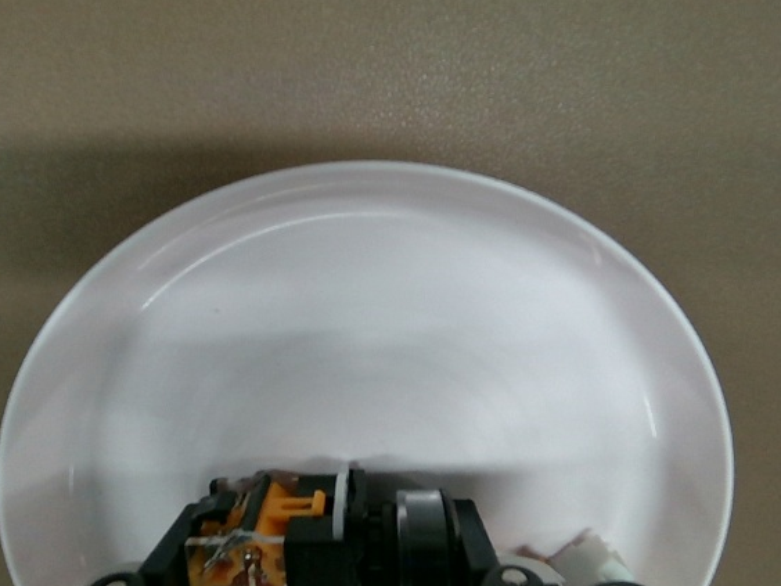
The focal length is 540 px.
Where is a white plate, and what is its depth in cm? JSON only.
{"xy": [362, 269], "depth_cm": 13.2}
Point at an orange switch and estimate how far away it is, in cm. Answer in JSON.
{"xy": [277, 509], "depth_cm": 13.1}
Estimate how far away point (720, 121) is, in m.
0.13
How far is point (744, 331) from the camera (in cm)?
14.4
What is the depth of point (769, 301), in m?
0.14
